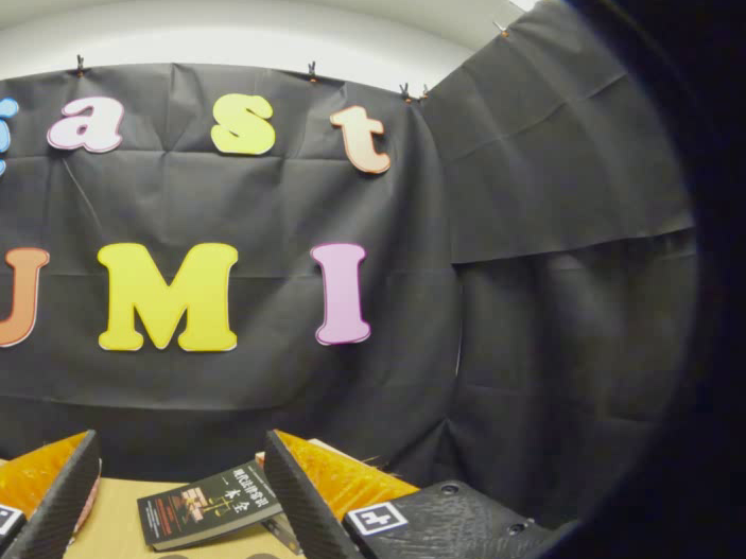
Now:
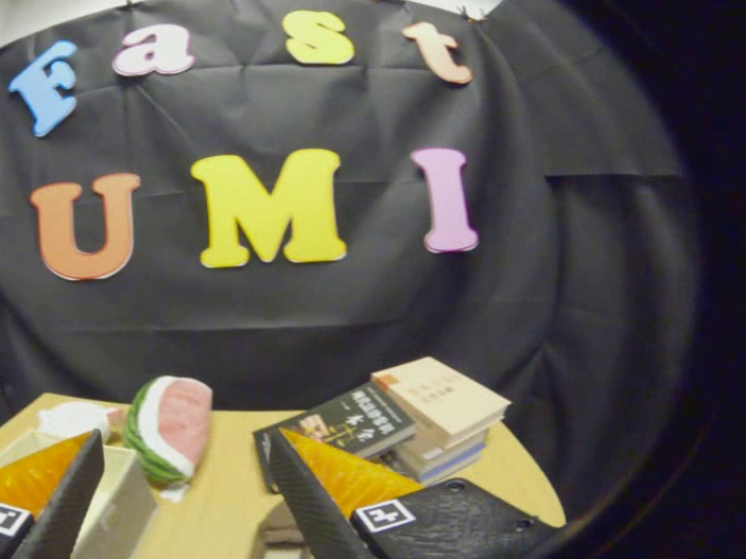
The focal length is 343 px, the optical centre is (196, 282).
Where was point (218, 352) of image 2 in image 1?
[108, 427]
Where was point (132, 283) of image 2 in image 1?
[32, 354]
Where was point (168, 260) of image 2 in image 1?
[67, 338]
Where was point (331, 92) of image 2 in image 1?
[243, 184]
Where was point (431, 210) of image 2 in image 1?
[324, 305]
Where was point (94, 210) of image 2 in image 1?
[4, 280]
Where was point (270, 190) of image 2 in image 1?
[168, 281]
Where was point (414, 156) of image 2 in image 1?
[313, 252]
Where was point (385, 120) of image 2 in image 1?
[291, 213]
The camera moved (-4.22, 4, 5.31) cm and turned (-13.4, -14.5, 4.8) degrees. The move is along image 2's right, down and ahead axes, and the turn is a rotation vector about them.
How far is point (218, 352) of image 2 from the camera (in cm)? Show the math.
Match in image 1: (108, 427)
Lens distortion: too large to triangulate
Depth ≈ 85.0 cm
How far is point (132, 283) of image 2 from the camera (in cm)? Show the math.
Match in image 1: (32, 354)
Lens distortion: too large to triangulate
Depth ≈ 87.2 cm
